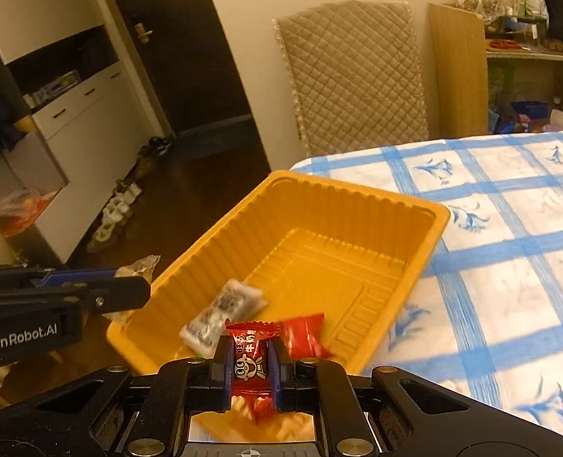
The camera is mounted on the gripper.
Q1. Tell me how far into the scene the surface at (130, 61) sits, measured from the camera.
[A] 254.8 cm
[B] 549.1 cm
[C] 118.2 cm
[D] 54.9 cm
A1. A

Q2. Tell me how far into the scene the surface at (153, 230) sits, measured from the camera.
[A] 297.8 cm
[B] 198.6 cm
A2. B

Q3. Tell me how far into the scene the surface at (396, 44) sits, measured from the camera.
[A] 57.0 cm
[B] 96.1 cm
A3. B

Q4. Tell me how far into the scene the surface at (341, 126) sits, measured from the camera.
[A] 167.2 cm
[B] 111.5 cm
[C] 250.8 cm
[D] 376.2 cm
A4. B

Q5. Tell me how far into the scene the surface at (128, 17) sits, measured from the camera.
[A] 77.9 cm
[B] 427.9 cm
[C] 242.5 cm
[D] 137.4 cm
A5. C

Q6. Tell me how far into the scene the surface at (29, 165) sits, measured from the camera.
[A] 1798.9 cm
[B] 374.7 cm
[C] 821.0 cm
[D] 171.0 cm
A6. D

